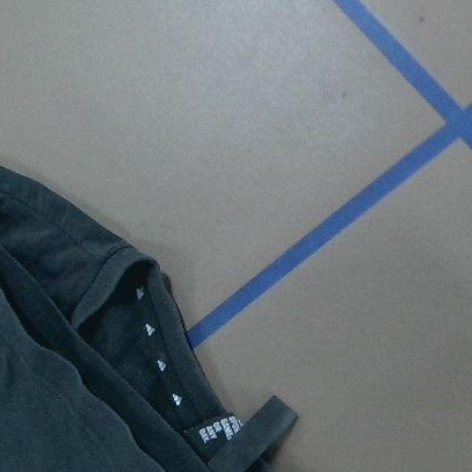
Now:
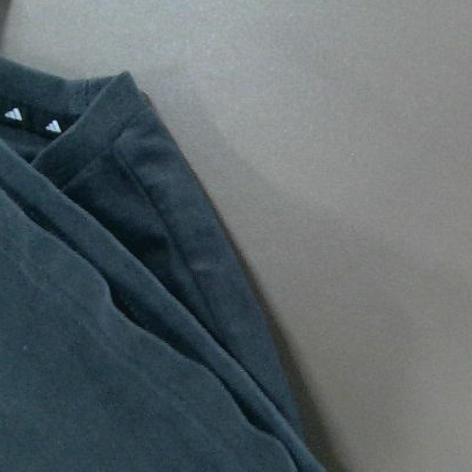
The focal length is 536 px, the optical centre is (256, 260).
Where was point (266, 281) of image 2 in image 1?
out of view
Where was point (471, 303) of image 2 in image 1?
out of view
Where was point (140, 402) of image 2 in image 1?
out of view
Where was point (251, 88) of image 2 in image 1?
out of view
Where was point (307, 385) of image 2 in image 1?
out of view
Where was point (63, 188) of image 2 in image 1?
out of view
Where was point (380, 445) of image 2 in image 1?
out of view
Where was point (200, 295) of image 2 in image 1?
out of view
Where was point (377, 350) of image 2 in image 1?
out of view
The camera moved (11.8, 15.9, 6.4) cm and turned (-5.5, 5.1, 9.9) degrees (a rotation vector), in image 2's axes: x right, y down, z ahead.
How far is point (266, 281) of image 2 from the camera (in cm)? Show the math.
In image 1: out of view, so can't triangulate
Estimated depth ≈ 19.8 cm
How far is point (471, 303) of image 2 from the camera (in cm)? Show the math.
In image 1: out of view, so can't triangulate
Estimated depth ≈ 18.7 cm
